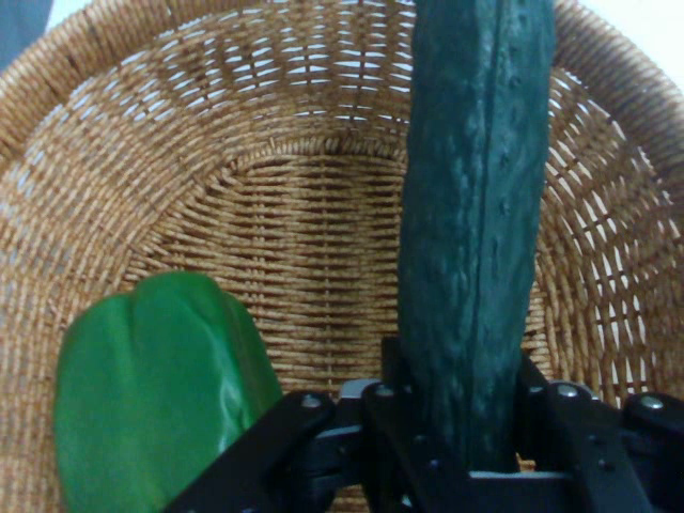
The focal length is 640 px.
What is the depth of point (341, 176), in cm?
28.1
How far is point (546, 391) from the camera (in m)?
0.137
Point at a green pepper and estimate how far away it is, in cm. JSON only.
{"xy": [151, 397], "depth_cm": 19.6}
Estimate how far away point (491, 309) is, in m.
0.140
